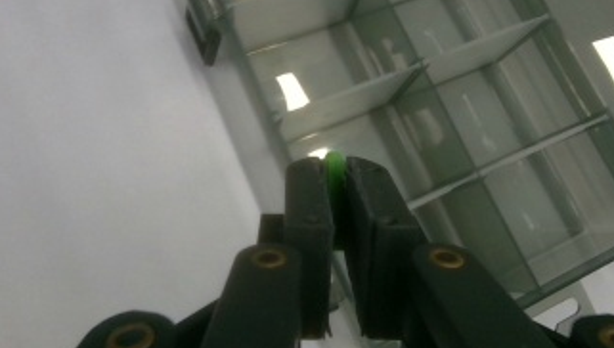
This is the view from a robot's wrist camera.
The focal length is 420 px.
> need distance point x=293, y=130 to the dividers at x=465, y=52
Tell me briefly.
Just about 7.9 centimeters.
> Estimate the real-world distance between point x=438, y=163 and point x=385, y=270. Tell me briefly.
Best guess: 11.6 centimeters.
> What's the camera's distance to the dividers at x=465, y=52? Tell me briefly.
Depth: 17.3 centimeters.
